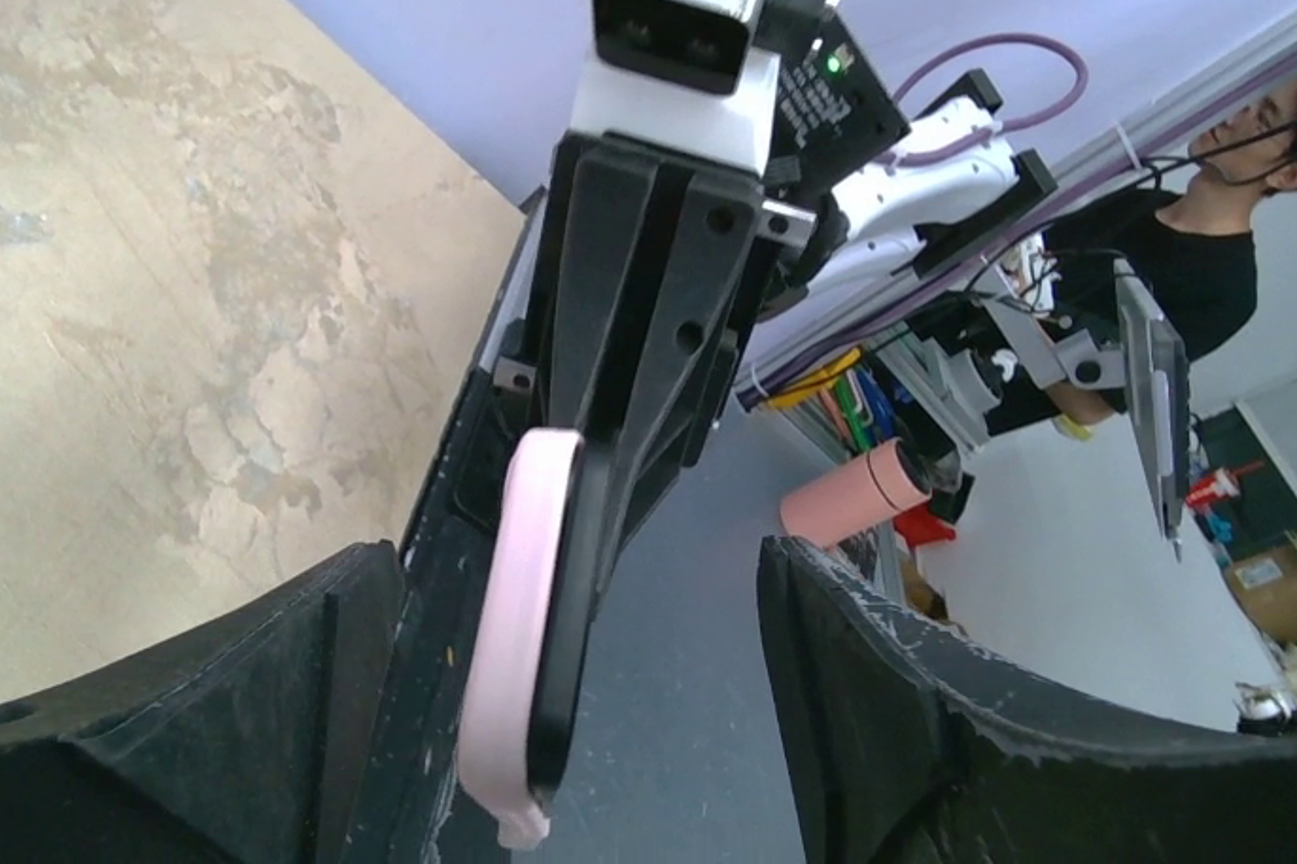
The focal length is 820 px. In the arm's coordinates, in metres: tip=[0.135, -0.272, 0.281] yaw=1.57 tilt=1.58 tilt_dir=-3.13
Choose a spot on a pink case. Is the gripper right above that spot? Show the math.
Pink case: pixel (490, 742)
Where the gripper would land: (553, 572)
Offset right in the image ≈ 0.000 m
Offset up in the image ≈ -0.028 m
Image right, in the arm's axes = (cos(yaw), sin(yaw)) = (cos(1.57), sin(1.57)) = (0.001, 1.000)
Image up, in the arm's axes = (-sin(yaw), cos(yaw)) = (-1.000, 0.001)
Move = offset right × image right + offset up × image up = 0.000 × (0.001, 1.000) + (-0.028) × (-1.000, 0.001) = (0.028, 0.000) m
New position = tip + move = (0.135, -0.272) + (0.028, 0.000) = (0.163, -0.272) m
Distance to move = √(0.028² + 0.000²) = 0.028 m
Lined up (within 0.02 m)? 0.028 ≥ 0.02, so no
